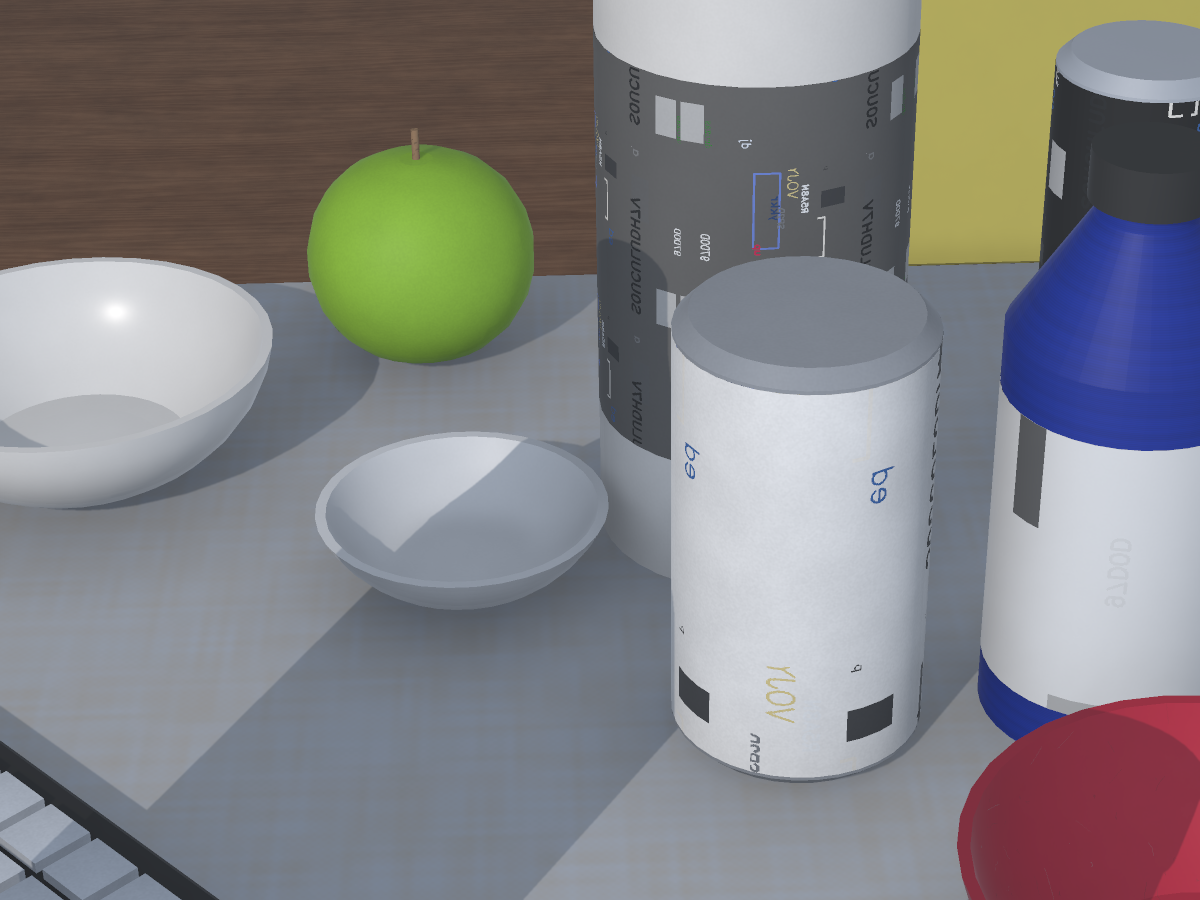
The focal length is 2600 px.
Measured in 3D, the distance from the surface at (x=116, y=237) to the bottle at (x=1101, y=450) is 215.5 cm.
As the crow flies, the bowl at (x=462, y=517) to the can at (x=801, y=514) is 17.5 cm.
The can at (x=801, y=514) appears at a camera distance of 62.1 cm.
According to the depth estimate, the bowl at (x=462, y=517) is 77.2 cm from the camera.
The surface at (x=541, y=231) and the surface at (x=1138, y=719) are 207.9 cm apart.
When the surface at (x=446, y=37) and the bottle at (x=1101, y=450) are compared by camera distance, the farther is the surface at (x=446, y=37).
